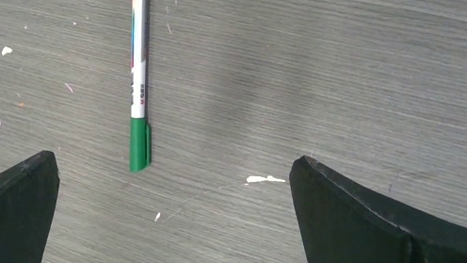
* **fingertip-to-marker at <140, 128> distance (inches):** 6
